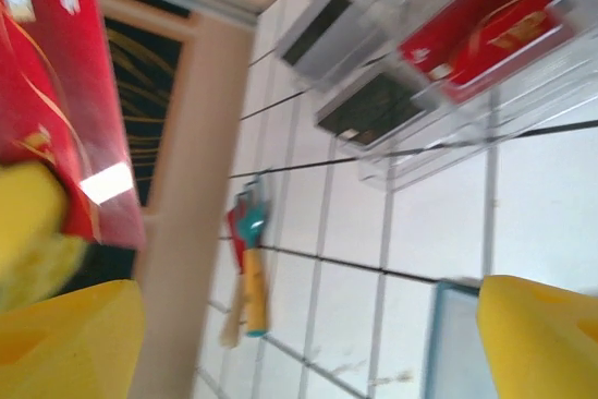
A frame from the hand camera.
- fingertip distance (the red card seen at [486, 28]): 21.0 cm.
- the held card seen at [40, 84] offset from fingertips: 7.6 cm left / 3.3 cm up / 4.8 cm forward.
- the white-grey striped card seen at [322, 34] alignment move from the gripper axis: 1.4 cm right / 0.0 cm up.
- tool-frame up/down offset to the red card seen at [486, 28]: 2.1 cm up.
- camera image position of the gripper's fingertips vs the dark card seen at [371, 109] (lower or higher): Lower.
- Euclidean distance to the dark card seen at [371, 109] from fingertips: 24.1 cm.
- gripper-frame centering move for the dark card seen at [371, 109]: 5.1 cm right / 4.9 cm down.
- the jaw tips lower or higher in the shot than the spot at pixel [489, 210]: Lower.
